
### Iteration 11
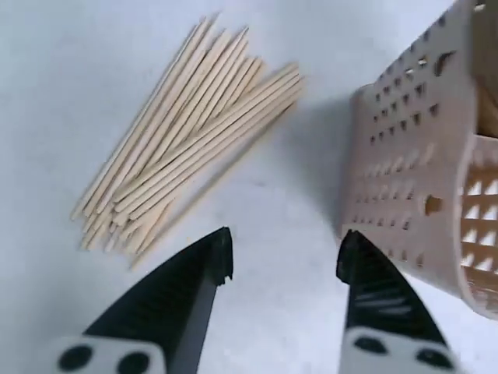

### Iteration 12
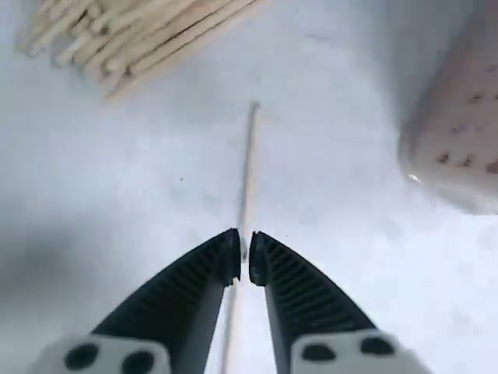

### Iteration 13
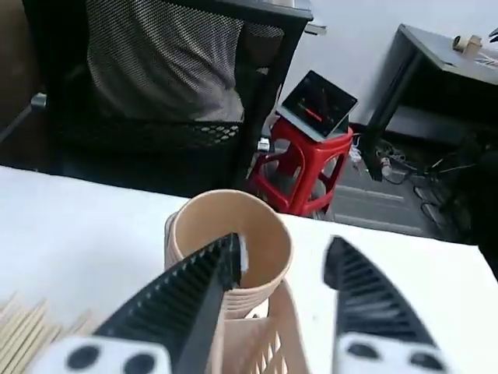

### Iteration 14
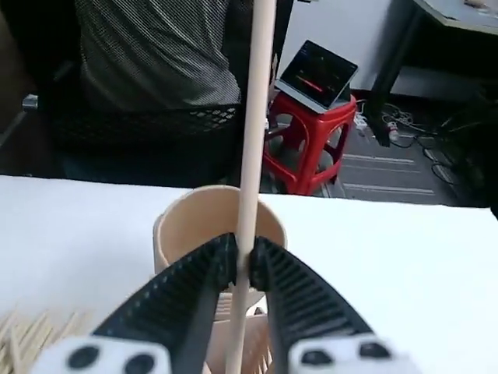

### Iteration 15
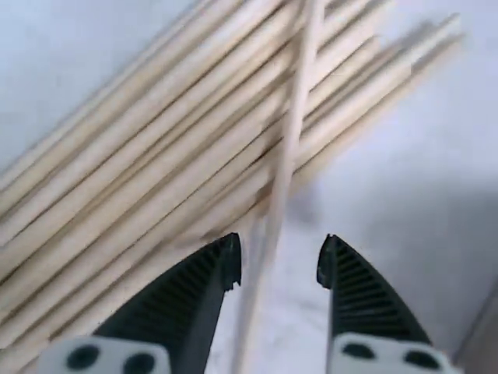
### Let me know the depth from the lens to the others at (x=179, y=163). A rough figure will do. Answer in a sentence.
Its depth is about 0.14 meters.

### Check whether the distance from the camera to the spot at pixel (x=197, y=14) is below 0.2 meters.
Yes.

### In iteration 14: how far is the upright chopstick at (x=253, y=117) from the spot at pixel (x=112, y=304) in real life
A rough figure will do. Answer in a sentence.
It's about 0.30 meters.

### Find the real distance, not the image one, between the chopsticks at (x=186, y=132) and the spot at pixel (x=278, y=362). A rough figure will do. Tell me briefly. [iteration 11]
approx 0.20 meters

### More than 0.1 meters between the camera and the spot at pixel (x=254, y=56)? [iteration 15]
Yes.

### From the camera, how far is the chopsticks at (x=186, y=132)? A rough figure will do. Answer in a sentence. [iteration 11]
I'd say 0.30 meters.

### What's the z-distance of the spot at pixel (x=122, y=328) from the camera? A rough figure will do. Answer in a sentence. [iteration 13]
It's about 0.08 meters away.

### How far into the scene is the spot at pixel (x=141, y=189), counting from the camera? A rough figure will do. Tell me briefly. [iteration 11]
About 0.28 meters.

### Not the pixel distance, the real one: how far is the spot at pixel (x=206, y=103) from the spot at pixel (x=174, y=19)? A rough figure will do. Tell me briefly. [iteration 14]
Best guess: 0.17 meters.

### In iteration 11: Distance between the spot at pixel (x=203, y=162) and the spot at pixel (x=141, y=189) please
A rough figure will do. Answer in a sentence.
My estimate is 0.05 meters.

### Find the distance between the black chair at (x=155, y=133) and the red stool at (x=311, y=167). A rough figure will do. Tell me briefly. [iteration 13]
About 0.71 meters apart.

